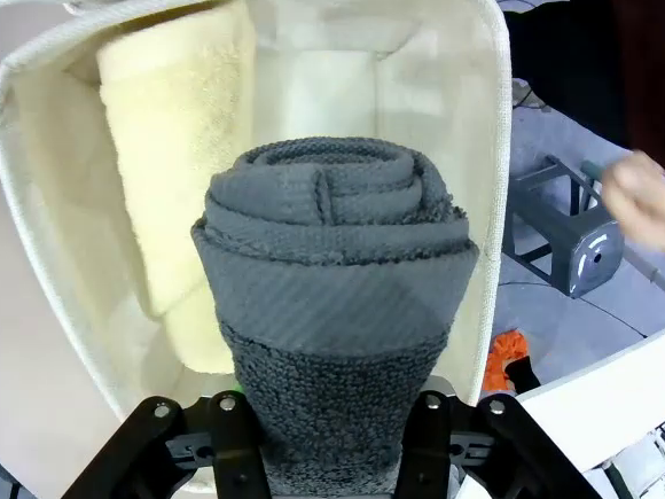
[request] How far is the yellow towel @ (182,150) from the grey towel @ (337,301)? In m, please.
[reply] 0.133 meters
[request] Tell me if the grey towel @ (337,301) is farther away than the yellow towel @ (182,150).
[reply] nope
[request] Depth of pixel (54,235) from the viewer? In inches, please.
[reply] 6.4 inches
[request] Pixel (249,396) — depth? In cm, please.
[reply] 10.2 centimeters
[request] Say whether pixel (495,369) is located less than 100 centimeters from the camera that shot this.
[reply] nope
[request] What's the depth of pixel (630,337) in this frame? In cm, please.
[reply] 200.1 centimeters
